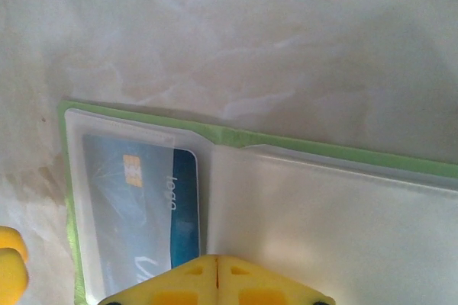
The forward distance from the fingertips along the gripper's pointing direction to the blue credit card seen at [145, 203] is 1.8 cm.
To point right at the blue credit card seen at [145, 203], I need to shift 2.4 cm left and 1.3 cm up.
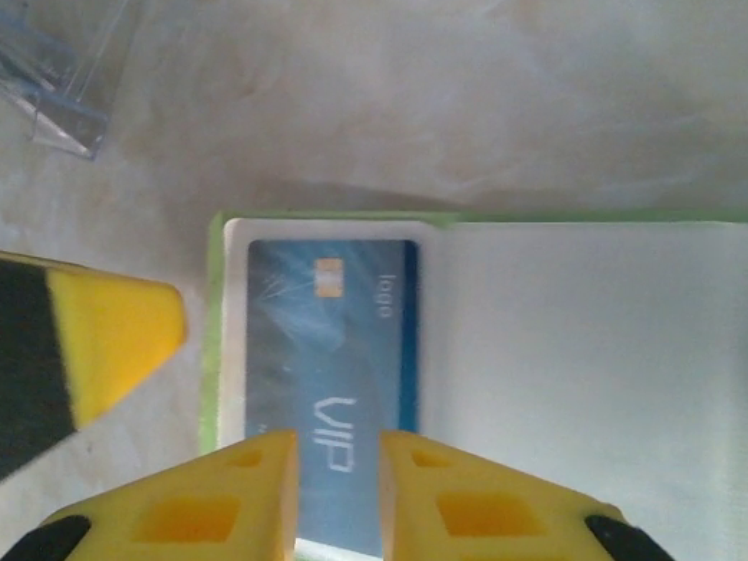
The forward distance from the fingertips along the gripper's pointing direction to the blue card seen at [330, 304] is 7.2 cm.
